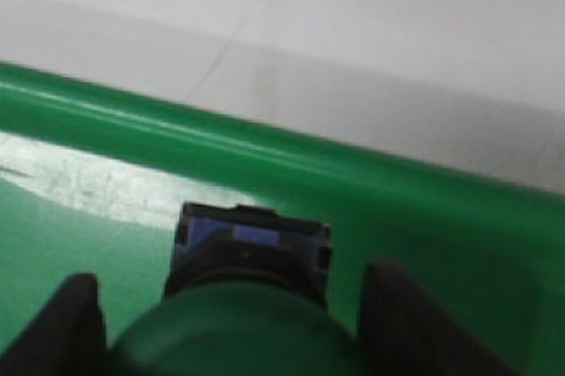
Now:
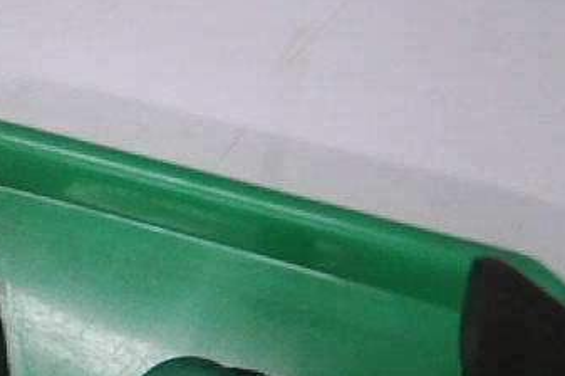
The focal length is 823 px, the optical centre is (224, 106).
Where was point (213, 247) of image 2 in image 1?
[197, 184]
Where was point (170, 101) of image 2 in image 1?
[139, 8]
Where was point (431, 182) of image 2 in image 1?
[454, 102]
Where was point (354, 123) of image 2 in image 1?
[362, 31]
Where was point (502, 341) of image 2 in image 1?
on the gripper
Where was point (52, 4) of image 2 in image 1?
out of view
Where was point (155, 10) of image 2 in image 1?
out of view
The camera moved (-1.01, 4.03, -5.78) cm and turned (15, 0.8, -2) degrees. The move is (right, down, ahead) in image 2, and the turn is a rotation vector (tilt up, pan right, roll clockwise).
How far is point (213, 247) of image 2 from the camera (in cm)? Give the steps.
Match in image 1: (197, 184)
Lens distortion: small
With the camera's turn undone = (197, 184) rotated by (-15, -0.8, 2) degrees = (177, 411)
Parallax in y = 411 - 247 = 164 px
Pixels from centre = 411 - 106 = 305 px
Depth = (focal length * move down - pixels from centre * move ahead) / parallax = (823 * 4.03 - 305 * (-5.78)) / 164 = (3316.69 - (-1762.9)) / 164 = 5079.59 / 164 = 31.0 cm
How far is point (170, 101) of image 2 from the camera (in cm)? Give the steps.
Match in image 1: (139, 8)
Lens distortion: small
With the camera's turn undone = (139, 8) rotated by (-15, -0.8, 2) degrees = (127, 222)
Parallax in y = 222 - 101 = 121 px
Pixels from centre = 222 - 106 = 116 px
Depth = (focal length * move down - pixels from centre * move ahead) / parallax = (823 * 4.03 - 116 * (-5.78)) / 121 = (3316.69 - (-670.48)) / 121 = 3987.17 / 121 = 33.0 cm
